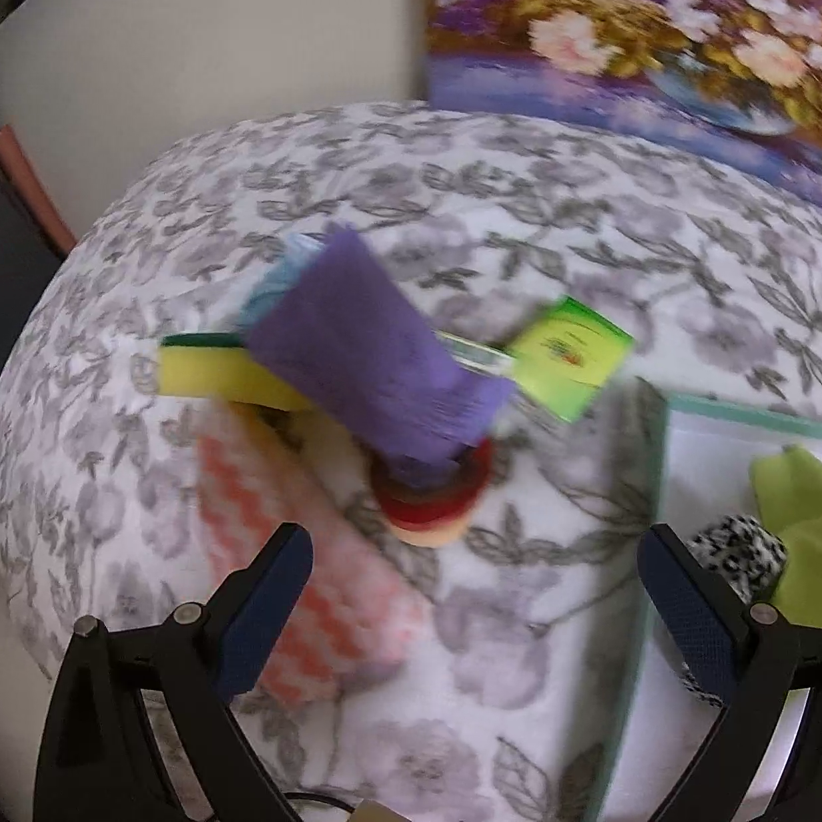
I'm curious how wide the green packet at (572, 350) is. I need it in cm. 5 cm
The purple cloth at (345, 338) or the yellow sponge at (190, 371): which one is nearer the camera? the purple cloth
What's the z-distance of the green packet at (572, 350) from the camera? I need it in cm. 20 cm
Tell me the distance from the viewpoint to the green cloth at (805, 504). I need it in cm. 16 cm
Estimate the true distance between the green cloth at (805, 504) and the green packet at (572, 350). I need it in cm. 16 cm
